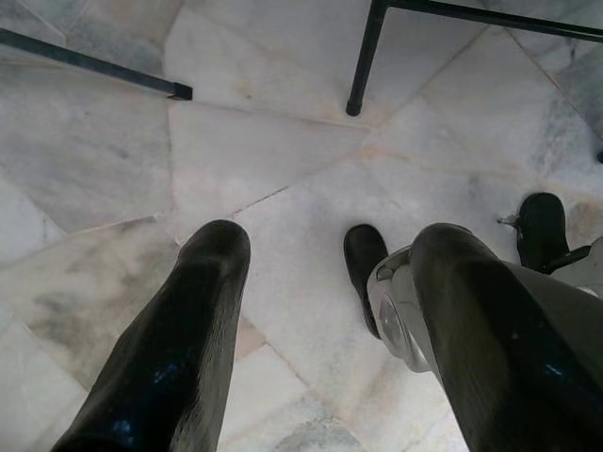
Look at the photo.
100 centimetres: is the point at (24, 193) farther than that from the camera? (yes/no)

No

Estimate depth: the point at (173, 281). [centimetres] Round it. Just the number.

7

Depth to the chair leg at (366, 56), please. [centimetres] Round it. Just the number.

51

